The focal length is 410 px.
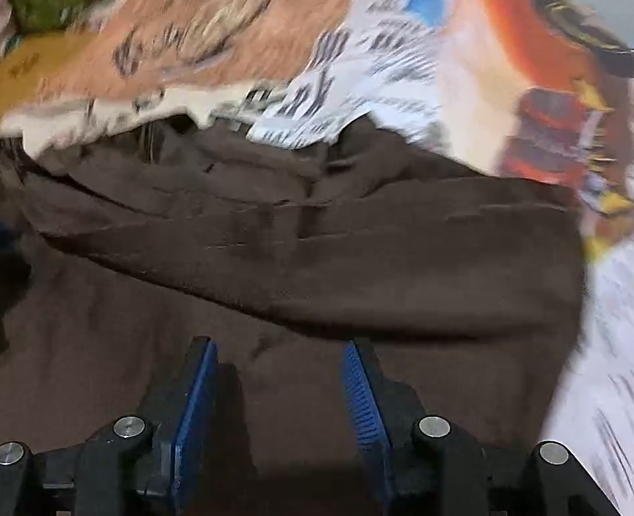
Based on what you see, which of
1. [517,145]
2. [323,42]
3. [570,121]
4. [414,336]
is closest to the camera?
[414,336]

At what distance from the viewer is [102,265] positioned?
0.16m

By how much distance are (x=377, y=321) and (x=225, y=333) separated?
0.05 meters

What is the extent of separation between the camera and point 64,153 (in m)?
0.21

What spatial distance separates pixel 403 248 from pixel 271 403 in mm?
65

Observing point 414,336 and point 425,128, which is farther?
point 425,128

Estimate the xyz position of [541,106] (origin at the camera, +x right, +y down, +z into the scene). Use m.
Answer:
(0.193, -0.125, 0.291)

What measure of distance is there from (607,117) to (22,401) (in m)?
0.44

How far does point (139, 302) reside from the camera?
5.64 inches

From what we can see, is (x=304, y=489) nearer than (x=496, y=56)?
Yes

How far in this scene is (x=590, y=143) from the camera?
0.26m

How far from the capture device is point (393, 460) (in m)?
0.07

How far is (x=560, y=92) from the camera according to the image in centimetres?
29.8

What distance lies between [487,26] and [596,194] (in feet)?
0.94

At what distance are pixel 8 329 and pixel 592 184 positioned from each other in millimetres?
283

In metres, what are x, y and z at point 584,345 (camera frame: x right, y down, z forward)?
(0.105, 0.034, 0.132)

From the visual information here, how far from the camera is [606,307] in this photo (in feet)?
0.45

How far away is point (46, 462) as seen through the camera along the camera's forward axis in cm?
5.7

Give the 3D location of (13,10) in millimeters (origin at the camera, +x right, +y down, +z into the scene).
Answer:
(-1251, -1060, 1134)

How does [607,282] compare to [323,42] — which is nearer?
[607,282]

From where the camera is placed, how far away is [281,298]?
5.20 inches

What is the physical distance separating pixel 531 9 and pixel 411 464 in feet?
1.58

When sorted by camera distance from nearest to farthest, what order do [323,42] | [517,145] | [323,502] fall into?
[323,502], [517,145], [323,42]
